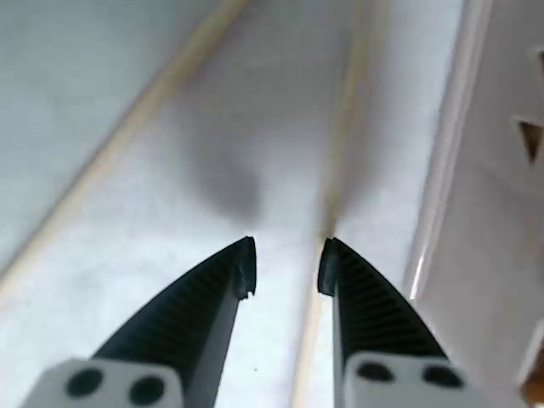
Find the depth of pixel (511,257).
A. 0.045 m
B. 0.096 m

B

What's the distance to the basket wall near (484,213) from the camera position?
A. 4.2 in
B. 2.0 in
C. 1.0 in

A

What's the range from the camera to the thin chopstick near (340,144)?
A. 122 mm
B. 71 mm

A

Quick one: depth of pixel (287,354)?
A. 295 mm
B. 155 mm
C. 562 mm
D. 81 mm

B

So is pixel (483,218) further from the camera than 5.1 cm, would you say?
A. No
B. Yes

B

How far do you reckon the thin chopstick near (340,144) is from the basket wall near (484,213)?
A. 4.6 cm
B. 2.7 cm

A

